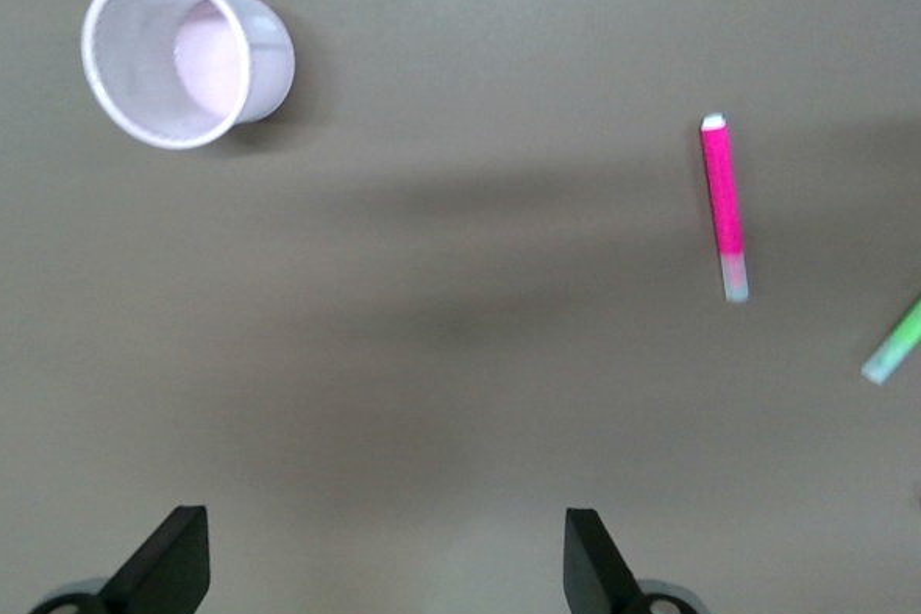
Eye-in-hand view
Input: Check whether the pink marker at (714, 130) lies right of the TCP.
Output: Yes.
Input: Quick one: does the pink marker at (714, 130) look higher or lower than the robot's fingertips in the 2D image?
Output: The pink marker at (714, 130) is higher in the 2D image.
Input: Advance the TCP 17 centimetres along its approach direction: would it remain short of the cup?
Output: Yes.
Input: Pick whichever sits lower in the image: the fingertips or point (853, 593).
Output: In the image, point (853, 593) appears lower than the fingertips.
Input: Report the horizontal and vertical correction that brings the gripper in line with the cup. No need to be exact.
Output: Translate 15 centimetres left and 20 centimetres up.
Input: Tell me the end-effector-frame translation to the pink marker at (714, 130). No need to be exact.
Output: Go 20 centimetres right, 15 centimetres up and 24 centimetres forward.
